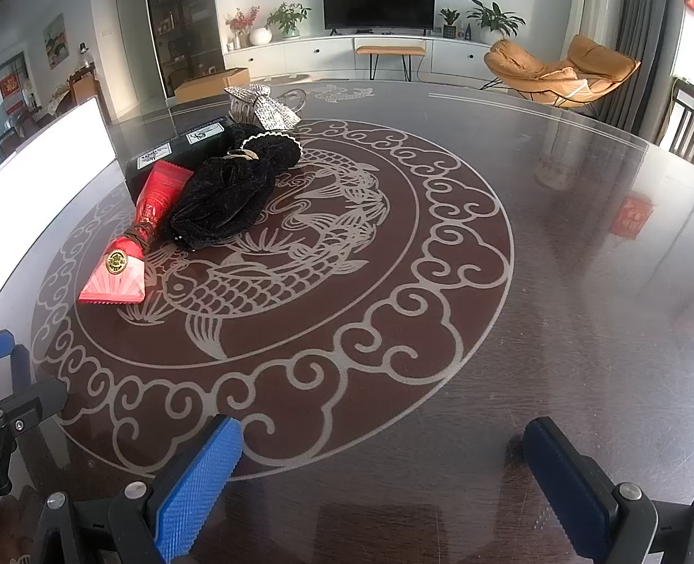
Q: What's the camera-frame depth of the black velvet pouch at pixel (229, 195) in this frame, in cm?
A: 19.6 cm
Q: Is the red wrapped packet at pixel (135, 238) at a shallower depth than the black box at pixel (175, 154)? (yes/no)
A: Yes
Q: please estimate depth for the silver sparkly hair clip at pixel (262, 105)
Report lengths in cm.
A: 25.5 cm
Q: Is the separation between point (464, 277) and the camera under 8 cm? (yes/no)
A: No
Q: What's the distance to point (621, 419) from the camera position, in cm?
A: 9.6 cm
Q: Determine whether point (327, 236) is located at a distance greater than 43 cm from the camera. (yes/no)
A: No
